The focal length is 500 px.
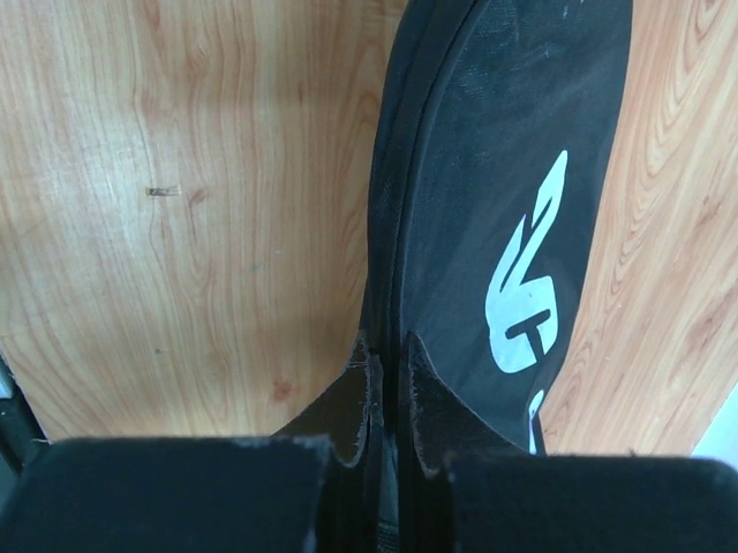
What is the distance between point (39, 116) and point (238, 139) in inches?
2.64

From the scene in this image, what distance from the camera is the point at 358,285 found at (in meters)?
0.274

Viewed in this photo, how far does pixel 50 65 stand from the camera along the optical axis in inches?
6.68

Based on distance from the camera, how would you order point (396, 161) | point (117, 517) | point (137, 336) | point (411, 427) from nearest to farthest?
point (117, 517), point (411, 427), point (396, 161), point (137, 336)

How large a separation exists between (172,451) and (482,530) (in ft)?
0.068

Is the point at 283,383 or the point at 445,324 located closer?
the point at 445,324

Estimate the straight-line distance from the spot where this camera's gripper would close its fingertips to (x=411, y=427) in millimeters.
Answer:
69

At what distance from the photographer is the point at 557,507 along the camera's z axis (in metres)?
0.030

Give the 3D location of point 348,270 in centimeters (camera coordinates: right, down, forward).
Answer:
(-1.0, -0.3, 26.6)

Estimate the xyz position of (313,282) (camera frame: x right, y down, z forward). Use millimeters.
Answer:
(-29, 3, 261)

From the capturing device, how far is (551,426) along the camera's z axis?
0.466 metres

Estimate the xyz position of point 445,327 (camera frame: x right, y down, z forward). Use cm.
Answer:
(2.8, 1.9, 17.9)

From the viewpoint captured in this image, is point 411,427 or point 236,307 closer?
point 411,427

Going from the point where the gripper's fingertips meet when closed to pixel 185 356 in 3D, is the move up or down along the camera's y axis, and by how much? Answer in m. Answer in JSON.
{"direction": "down", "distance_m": 0.021}

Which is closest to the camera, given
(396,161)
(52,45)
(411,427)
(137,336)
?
(411,427)

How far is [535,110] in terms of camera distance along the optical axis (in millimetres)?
180

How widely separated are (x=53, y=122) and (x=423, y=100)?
0.136 metres

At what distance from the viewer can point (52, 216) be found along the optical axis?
0.195 metres

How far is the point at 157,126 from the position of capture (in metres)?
0.192

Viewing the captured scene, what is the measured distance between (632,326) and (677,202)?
4.83 inches

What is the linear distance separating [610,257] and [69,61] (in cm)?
33.8

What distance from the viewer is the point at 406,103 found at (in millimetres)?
122

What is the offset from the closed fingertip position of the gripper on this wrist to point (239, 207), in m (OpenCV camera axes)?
(-0.064, -0.049, 0.074)

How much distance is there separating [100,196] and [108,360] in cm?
8.3

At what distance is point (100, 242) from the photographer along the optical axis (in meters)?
0.208

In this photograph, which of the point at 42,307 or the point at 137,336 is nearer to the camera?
the point at 42,307

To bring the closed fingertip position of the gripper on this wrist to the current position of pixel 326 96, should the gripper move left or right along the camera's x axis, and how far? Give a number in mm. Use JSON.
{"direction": "left", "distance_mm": 24}
